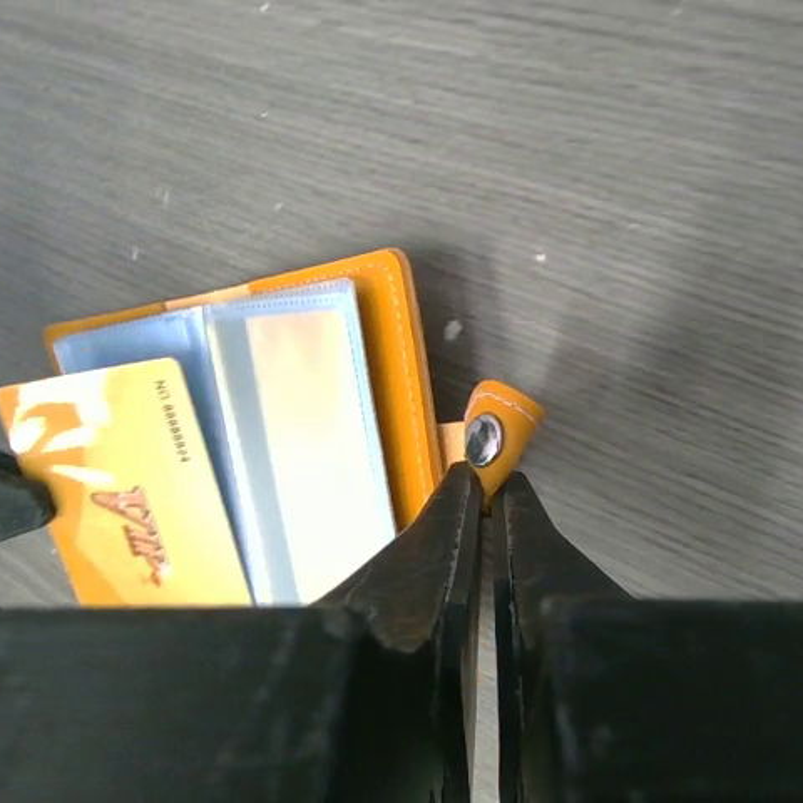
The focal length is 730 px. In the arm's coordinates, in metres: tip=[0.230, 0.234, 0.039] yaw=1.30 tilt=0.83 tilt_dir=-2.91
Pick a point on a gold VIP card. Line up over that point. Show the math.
Gold VIP card: at (117, 455)
Spot straight below the gripper: (540, 456)
Offset right in the image ≈ -0.116 m
Offset up in the image ≈ -0.008 m
Image right, in the arm's axes = (cos(yaw), sin(yaw)) = (cos(1.30), sin(1.30)) = (0.267, 0.964)
Image up, in the arm's axes = (-sin(yaw), cos(yaw)) = (-0.964, 0.267)
Move = offset right · image right + offset up · image up = -0.116 · (0.267, 0.964) + (-0.008) · (-0.964, 0.267) = (-0.023, -0.114) m
New position = tip + move = (0.230, 0.234) + (-0.023, -0.114) = (0.207, 0.120) m
Length of the move = √((-0.023)² + (-0.114)²) = 0.116 m
Lined up to begin with (within 0.02 m)? 0.116 ≥ 0.02, so no
